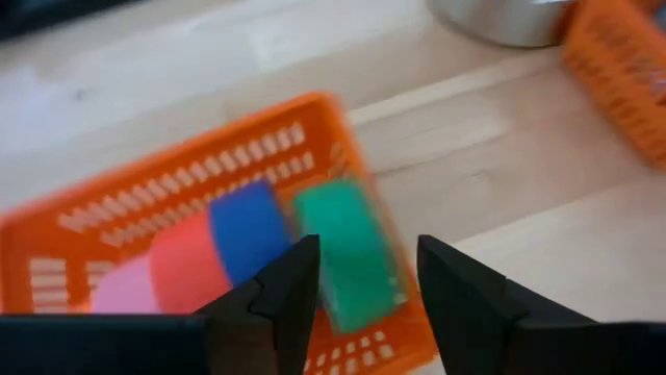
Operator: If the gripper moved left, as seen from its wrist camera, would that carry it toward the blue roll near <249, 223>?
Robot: Yes
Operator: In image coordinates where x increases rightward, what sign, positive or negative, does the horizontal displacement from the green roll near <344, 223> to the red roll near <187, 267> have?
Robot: Negative
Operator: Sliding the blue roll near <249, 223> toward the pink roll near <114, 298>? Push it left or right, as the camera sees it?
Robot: Left
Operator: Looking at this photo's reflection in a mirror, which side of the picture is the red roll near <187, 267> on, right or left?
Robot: Right
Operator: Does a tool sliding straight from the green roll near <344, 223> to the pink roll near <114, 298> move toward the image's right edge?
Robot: No
